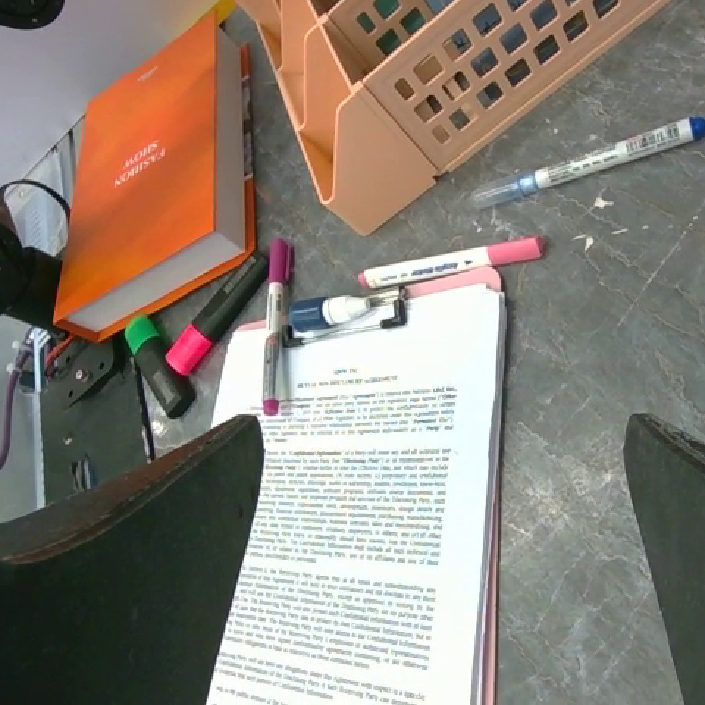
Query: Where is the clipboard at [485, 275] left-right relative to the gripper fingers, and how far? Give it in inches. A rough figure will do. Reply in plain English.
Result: The lateral move that lines the hand up with the clipboard at [485, 275] is 1 inch right.
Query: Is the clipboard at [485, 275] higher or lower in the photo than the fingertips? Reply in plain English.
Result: In the photo, the clipboard at [485, 275] appears higher than the fingertips.
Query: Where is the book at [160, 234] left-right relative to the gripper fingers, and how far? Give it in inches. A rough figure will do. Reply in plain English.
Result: The lateral move that lines the hand up with the book at [160, 234] is 9 inches left.
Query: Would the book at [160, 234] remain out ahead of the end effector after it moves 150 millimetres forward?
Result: Yes.
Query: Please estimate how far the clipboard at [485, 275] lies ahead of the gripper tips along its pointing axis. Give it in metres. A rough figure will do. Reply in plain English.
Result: The axial distance from the jaws to the clipboard at [485, 275] is 0.18 metres.
